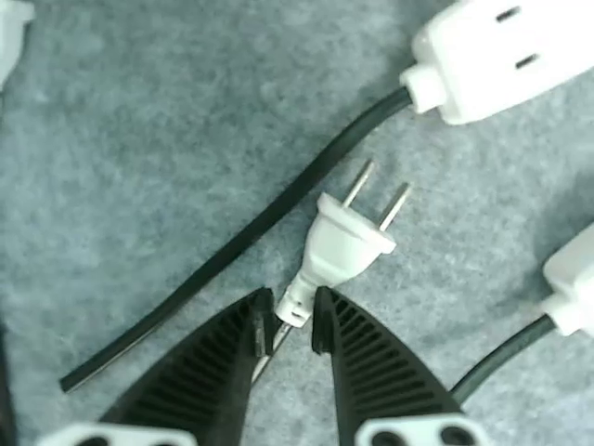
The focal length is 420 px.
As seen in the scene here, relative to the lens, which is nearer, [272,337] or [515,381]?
[272,337]

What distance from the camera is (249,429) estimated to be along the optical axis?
13.1cm

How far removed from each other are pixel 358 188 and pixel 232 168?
1.42 inches

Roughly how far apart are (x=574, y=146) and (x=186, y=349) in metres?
0.12

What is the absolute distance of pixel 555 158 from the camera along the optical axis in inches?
4.74

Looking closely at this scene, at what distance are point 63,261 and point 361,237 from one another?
3.32 inches

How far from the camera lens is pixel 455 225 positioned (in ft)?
0.40

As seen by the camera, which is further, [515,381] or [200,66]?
[515,381]

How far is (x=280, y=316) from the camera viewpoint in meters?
0.12

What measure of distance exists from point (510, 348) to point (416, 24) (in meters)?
0.10

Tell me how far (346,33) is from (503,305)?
0.09 meters

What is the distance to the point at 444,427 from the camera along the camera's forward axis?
2.96 inches

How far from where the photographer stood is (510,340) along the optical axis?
0.407 ft

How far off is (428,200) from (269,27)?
0.211 ft

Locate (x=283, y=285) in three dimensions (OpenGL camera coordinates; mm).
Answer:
(-7, -18, -123)

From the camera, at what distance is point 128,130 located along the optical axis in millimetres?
114

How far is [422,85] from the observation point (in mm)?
105

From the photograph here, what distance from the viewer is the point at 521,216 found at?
0.12 meters

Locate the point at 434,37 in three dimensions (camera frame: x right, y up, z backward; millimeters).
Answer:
(30, 44, -99)

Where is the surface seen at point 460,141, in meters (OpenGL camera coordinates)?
(0.043, 0.023, -0.118)
